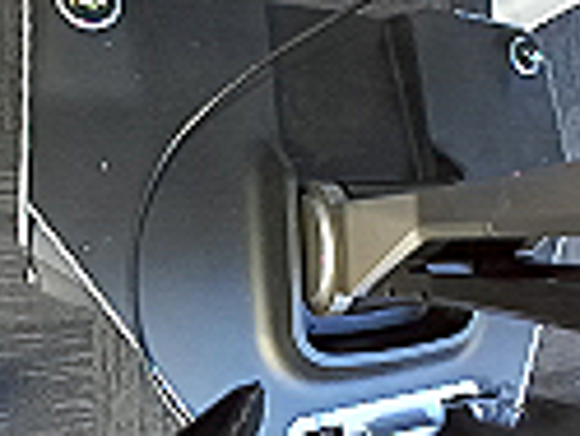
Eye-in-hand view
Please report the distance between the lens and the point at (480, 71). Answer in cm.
54.1 centimetres
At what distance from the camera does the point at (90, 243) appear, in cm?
36.3 centimetres
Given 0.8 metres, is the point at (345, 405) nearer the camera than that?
Yes
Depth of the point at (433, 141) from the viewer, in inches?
19.6 inches
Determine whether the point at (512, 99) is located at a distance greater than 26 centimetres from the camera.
Yes
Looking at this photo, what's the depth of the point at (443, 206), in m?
0.235 metres
